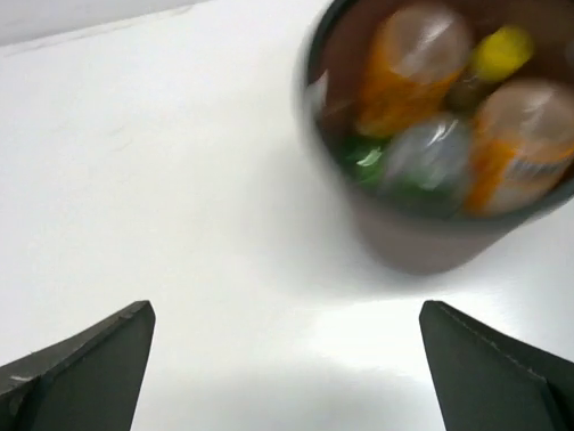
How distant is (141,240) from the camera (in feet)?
1.799

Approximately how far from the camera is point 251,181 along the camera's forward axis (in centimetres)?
54.5

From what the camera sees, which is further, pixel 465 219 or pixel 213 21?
pixel 213 21

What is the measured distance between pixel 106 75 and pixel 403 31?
456mm

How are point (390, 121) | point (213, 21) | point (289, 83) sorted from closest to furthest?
point (390, 121), point (289, 83), point (213, 21)

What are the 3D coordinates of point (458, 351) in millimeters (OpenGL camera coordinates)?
(45, -35, -114)

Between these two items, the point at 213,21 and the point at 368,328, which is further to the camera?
the point at 213,21

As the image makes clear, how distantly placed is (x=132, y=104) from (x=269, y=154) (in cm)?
21.1

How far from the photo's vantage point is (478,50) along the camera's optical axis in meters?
0.343

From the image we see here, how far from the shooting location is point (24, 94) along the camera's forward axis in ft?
2.147

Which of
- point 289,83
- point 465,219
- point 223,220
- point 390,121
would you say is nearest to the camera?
point 465,219

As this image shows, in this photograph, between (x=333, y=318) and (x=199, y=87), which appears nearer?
(x=333, y=318)

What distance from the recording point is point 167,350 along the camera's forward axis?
500 mm

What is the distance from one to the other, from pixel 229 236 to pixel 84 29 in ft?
1.320

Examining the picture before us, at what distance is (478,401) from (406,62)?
11.18 inches

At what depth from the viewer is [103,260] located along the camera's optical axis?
54.9cm

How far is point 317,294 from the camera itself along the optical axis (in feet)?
1.601

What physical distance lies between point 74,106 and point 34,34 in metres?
0.158

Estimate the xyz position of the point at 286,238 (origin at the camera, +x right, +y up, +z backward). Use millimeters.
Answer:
(-1, -27, -514)

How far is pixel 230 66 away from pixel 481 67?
352 mm

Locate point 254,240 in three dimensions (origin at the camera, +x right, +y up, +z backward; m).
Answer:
(-0.038, -0.029, -0.521)

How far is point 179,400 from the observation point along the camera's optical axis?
480 millimetres

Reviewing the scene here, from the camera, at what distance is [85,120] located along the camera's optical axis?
2.033 feet
